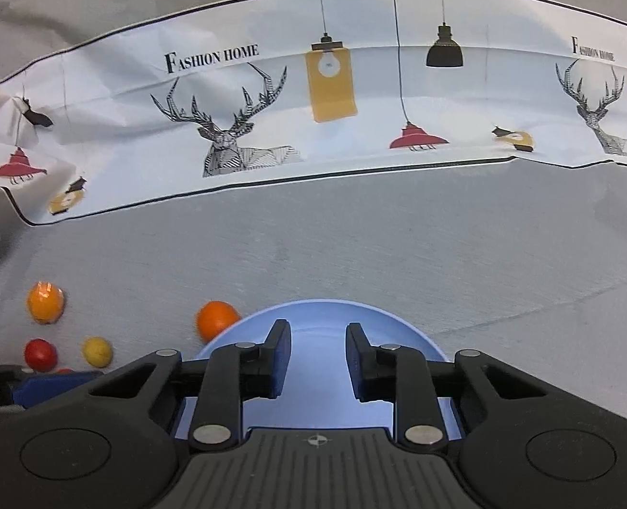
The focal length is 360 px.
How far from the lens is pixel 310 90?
0.47 meters

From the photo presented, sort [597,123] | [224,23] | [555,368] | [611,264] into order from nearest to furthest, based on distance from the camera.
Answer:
[555,368]
[611,264]
[224,23]
[597,123]

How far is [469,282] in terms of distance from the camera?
0.30 m

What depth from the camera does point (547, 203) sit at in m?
0.36

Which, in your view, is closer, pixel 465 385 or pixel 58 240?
pixel 465 385

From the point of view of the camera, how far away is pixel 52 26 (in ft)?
1.11

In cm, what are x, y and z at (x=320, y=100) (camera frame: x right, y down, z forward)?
(0.9, -21.6, 47.3)

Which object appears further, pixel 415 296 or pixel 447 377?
pixel 415 296

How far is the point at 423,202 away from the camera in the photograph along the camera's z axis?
369mm

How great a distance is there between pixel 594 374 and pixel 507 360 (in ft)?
0.29

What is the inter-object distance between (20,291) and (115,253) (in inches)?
5.46

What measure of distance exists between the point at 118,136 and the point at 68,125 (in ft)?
0.28

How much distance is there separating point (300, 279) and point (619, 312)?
0.32m

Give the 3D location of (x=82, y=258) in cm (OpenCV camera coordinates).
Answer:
(-26.1, 0.6, 34.6)

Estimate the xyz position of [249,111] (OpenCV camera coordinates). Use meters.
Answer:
(-0.091, -0.200, 0.472)

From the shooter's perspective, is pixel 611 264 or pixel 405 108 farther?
pixel 405 108

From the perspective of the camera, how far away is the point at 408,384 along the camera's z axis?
0.08 meters

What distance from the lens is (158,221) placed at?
37.7cm

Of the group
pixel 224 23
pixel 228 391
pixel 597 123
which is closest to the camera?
pixel 228 391

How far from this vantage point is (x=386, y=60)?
0.44 metres

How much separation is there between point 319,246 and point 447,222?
0.441 ft

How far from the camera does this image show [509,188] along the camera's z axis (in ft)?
1.23

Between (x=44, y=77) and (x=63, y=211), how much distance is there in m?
0.21
